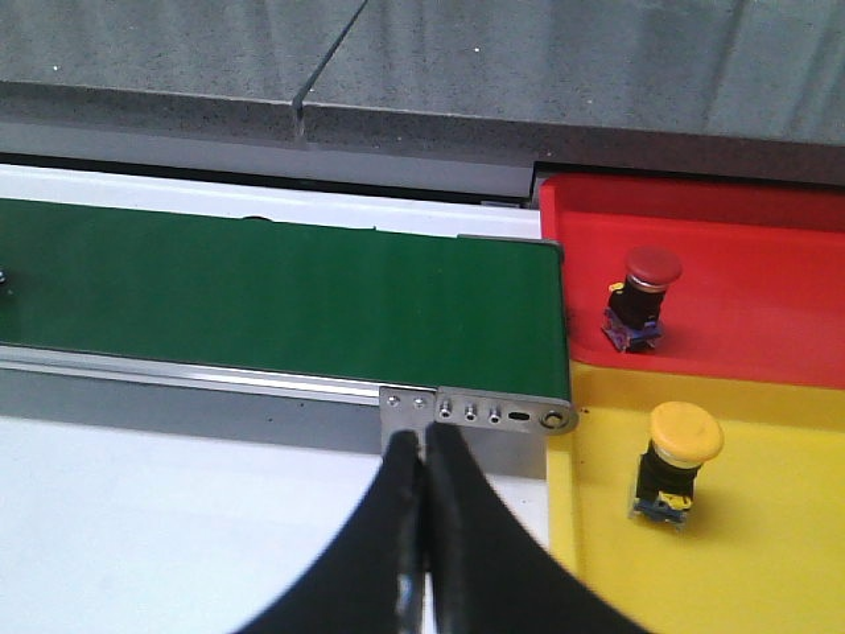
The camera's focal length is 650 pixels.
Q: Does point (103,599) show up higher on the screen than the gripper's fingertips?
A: No.
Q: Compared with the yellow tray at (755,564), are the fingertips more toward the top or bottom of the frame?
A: The fingertips are closer to the top edge than the yellow tray at (755,564).
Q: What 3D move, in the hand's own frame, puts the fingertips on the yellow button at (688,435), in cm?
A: Go 13.6 cm right, 11.4 cm down and 19.8 cm forward.
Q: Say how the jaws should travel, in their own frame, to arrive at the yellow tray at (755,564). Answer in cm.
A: In the end effector's frame, the offset from the fingertips to the yellow tray at (755,564) is 18.3 cm right, 19.4 cm down and 19.4 cm forward.
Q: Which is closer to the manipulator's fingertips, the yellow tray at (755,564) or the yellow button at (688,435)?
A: The yellow button.
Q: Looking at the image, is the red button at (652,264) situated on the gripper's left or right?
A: I'm going with right.
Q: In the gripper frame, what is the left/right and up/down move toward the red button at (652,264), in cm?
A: The alignment correction needed for the red button at (652,264) in gripper coordinates is 15.4 cm right and 6.2 cm down.
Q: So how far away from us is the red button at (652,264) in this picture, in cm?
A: Its depth is about 44.5 cm.
